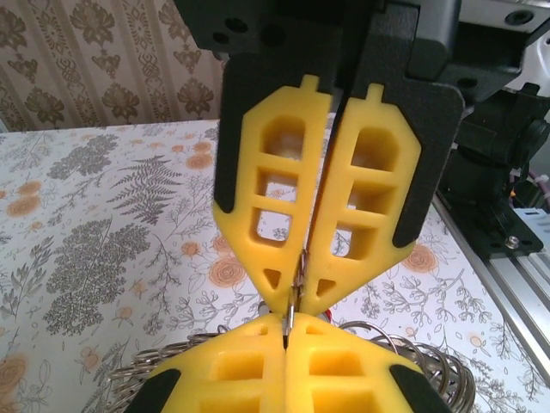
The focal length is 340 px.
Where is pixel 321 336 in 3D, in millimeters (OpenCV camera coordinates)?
(10, 29, 75)

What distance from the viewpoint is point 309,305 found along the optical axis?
92mm

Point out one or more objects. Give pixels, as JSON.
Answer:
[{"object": "keyring", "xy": [146, 372]}]

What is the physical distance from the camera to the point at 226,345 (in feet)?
0.238

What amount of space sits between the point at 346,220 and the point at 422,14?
0.050 meters

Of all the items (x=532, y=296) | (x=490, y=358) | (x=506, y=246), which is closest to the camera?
(x=490, y=358)

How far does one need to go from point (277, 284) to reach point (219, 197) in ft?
0.096

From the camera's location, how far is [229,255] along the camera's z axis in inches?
14.50

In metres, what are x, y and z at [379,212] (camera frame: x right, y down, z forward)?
(0.026, 0.001, 0.087)

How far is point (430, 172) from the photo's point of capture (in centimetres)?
8.0

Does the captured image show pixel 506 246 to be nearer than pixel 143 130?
Yes

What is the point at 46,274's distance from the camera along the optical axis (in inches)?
13.97

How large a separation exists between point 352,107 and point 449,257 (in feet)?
1.099

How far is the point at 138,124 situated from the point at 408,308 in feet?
1.749

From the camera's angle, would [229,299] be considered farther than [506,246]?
No

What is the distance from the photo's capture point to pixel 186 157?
0.516m

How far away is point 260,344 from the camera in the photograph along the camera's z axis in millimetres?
73

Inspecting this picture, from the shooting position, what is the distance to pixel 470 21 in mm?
87
